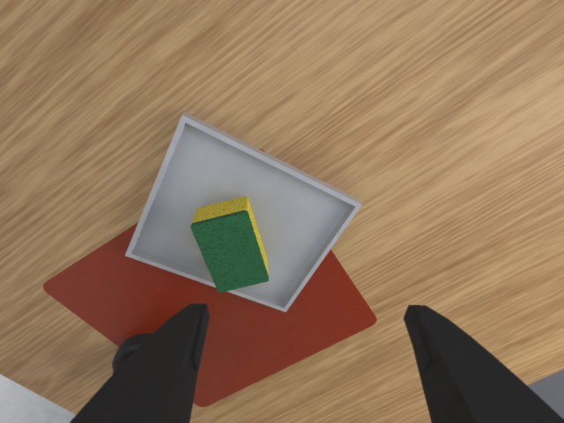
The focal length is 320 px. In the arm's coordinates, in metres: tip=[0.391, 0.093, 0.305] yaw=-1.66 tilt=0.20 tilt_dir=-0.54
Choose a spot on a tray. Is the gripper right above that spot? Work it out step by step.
Tray: pixel (275, 198)
Where the gripper would land: (273, 151)
Gap right in the image ≈ 0.000 m
Gap up in the image ≈ -0.050 m
Image right, in the arm's axes = (cos(yaw), sin(yaw)) = (cos(-1.66), sin(-1.66)) = (-0.089, -0.996)
Image up, in the arm's axes = (-sin(yaw), cos(yaw)) = (0.996, -0.089)
Move = gap right × image right + gap up × image up = 0.000 × (-0.089, -0.996) + (-0.050) × (0.996, -0.089) = (-0.050, 0.004) m
Goal = tip + move = (0.391, 0.093) + (-0.050, 0.004) = (0.341, 0.097) m
Distance to move = √((-0.050)² + 0.004²) = 0.050 m
Lined up (within 0.02 m)? 0.050 ≥ 0.02, so no
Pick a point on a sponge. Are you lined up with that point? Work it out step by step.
Sponge: pixel (231, 244)
Where the gripper would land: (273, 151)
Gap right in the image ≈ -0.046 m
Gap up in the image ≈ -0.080 m
Image right, in the arm's axes = (cos(yaw), sin(yaw)) = (cos(-1.66), sin(-1.66)) = (-0.089, -0.996)
Image up, in the arm's axes = (-sin(yaw), cos(yaw)) = (0.996, -0.089)
Move = gap right × image right + gap up × image up = -0.046 × (-0.089, -0.996) + (-0.080) × (0.996, -0.089) = (-0.076, 0.053) m
Goal = tip + move = (0.391, 0.093) + (-0.076, 0.053) = (0.315, 0.146) m
Distance to move = √((-0.076)² + 0.053²) = 0.093 m
Lined up (within 0.02 m)? 0.093 ≥ 0.02, so no
